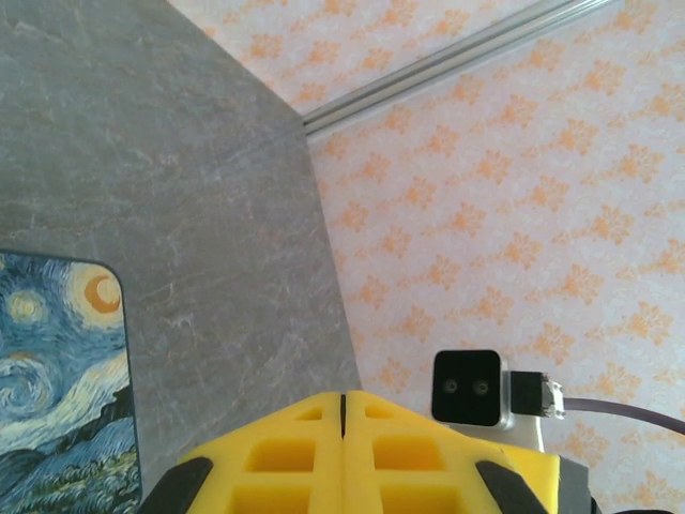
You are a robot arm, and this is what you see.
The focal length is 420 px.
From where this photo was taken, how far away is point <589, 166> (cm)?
about 61.2 cm
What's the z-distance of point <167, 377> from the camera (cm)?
about 32.5 cm
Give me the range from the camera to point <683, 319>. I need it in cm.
about 54.6 cm
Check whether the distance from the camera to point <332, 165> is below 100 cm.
yes
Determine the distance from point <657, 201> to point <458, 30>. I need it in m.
about 0.387 m
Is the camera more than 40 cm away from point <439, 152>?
yes
